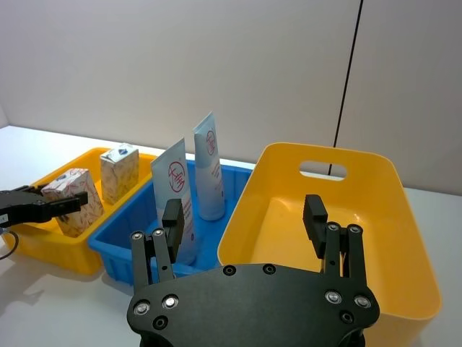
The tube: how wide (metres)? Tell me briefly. 0.039 m
